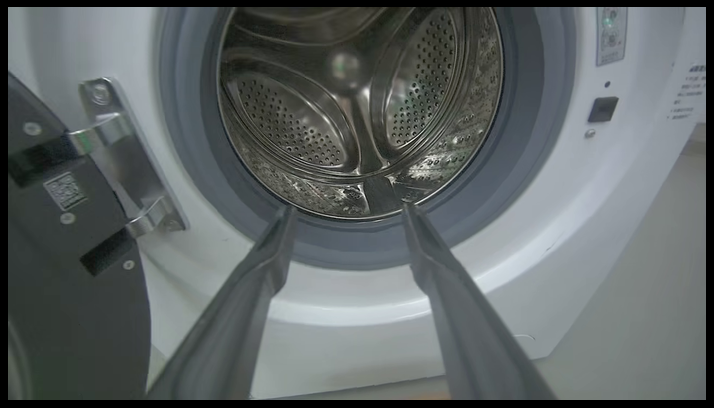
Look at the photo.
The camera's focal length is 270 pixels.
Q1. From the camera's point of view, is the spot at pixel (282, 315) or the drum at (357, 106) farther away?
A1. drum at (357, 106)

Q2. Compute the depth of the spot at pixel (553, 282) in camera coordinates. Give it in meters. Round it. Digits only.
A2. 0.34

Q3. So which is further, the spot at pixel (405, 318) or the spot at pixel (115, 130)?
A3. spot at pixel (405, 318)

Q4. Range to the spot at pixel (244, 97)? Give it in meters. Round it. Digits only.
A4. 0.57

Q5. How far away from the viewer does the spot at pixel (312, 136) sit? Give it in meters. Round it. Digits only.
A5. 0.63

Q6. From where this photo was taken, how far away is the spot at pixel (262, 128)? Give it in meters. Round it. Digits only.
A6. 0.61

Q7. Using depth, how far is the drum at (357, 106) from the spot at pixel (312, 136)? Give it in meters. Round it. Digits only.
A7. 0.13

